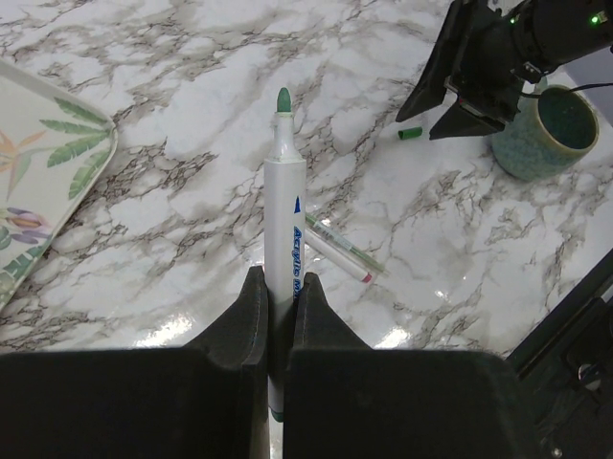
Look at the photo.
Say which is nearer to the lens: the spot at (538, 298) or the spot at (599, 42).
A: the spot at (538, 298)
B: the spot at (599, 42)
B
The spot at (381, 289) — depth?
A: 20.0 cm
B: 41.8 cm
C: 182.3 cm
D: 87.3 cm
B
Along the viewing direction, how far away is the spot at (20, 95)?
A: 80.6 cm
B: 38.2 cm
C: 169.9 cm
B
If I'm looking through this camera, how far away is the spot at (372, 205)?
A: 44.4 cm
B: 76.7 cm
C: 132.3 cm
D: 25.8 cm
A
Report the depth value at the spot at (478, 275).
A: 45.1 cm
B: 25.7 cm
A
